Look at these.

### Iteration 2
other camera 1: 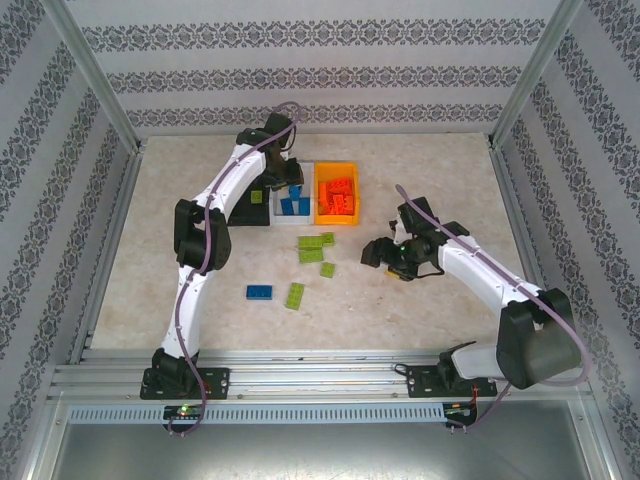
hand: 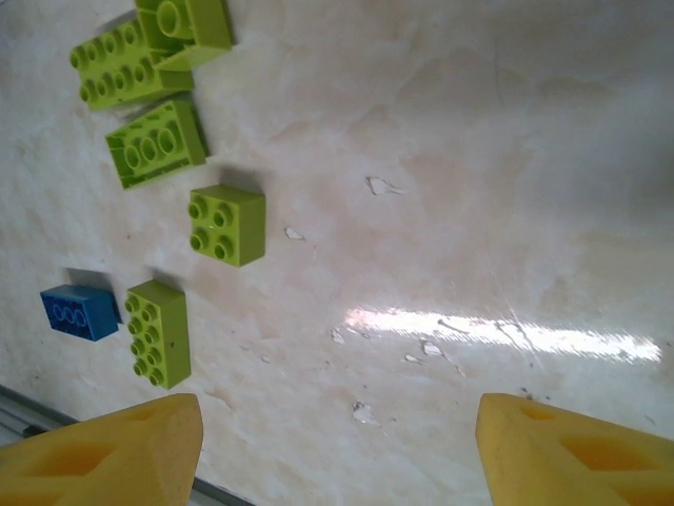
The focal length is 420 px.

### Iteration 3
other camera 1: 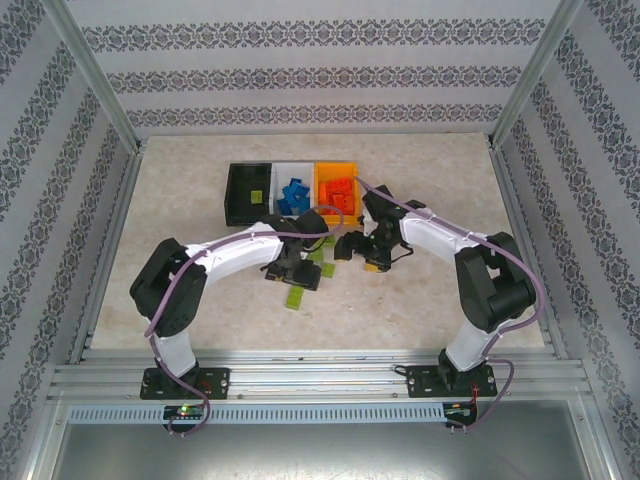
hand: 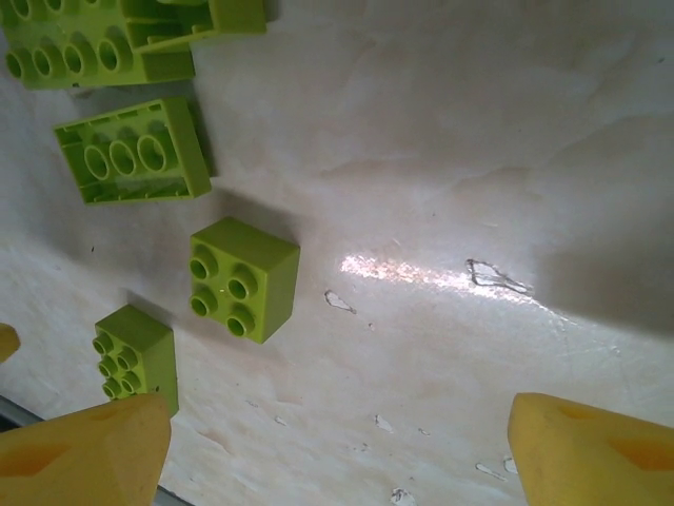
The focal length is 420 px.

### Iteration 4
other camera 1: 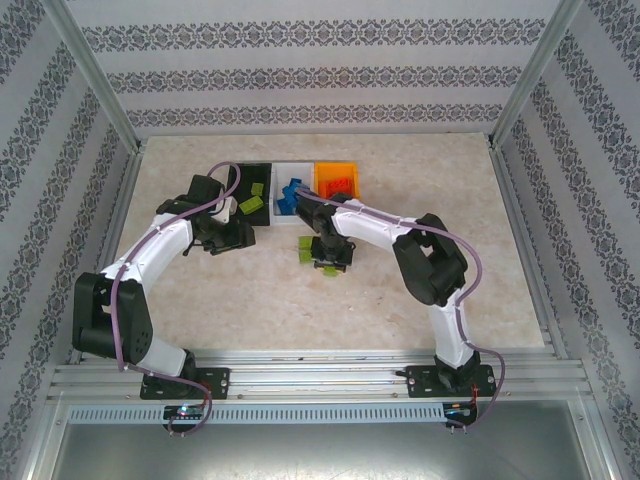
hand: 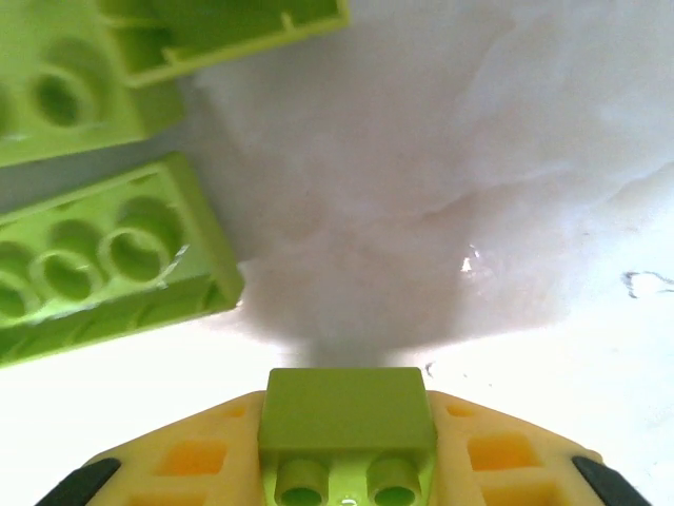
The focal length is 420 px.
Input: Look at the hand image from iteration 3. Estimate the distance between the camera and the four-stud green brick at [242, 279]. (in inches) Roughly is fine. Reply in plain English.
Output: In camera coordinates, the four-stud green brick at [242, 279] has a depth of 5 inches.
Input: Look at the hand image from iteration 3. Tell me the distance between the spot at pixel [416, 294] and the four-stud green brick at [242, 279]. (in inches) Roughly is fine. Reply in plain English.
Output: The direct distance between the spot at pixel [416, 294] and the four-stud green brick at [242, 279] works out to 2 inches.
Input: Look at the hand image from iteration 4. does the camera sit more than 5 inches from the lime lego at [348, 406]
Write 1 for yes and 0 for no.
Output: 0
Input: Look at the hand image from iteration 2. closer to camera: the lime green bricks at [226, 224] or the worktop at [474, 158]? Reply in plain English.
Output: Of the lime green bricks at [226, 224] and the worktop at [474, 158], the shallower in depth is the worktop.
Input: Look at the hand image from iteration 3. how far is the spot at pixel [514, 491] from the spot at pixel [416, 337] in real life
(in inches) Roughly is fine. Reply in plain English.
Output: A string stretched from the spot at pixel [416, 337] to the spot at pixel [514, 491] would measure 3 inches.
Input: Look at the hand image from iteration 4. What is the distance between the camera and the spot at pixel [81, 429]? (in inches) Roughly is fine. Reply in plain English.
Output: The camera is separated from the spot at pixel [81, 429] by 5 inches.
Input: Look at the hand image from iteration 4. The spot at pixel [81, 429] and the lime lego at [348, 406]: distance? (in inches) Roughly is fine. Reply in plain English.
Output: distance from the spot at pixel [81, 429] to the lime lego at [348, 406] is roughly 4 inches
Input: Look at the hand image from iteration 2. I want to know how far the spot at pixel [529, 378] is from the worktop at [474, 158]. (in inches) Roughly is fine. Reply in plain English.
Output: The vector from the spot at pixel [529, 378] to the worktop at [474, 158] has a length of 3 inches.
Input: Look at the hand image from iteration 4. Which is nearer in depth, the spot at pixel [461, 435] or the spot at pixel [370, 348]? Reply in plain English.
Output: From the camera's viewpoint, the closer of the spot at pixel [461, 435] and the spot at pixel [370, 348] is the spot at pixel [461, 435].
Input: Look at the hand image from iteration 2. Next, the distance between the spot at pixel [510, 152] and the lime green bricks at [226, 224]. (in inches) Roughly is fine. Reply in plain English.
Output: Between the spot at pixel [510, 152] and the lime green bricks at [226, 224], the distance is 5 inches.
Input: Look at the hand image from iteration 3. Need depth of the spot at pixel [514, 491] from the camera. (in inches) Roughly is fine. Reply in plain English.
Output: The depth at the spot at pixel [514, 491] is 6 inches.
